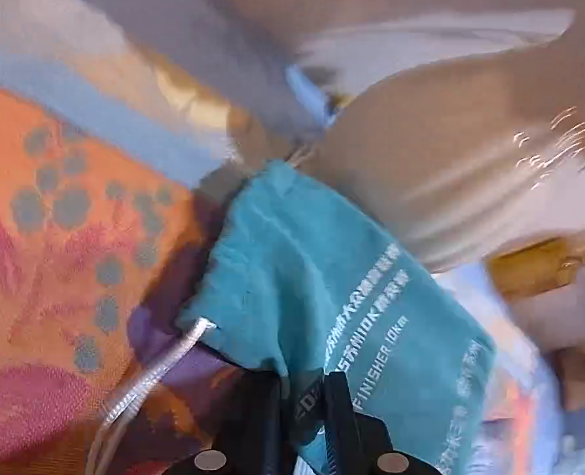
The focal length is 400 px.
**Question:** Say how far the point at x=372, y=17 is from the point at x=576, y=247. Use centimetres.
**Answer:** 31.9

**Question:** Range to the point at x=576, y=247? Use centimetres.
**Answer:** 35.1

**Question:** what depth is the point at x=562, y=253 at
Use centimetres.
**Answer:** 35.3

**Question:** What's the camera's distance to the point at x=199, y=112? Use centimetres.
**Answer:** 14.9

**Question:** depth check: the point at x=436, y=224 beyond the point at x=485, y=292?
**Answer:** no

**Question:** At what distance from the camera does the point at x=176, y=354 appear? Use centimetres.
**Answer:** 10.0

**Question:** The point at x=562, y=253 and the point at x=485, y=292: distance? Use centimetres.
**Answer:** 10.6

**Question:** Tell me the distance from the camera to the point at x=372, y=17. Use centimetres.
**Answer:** 21.6

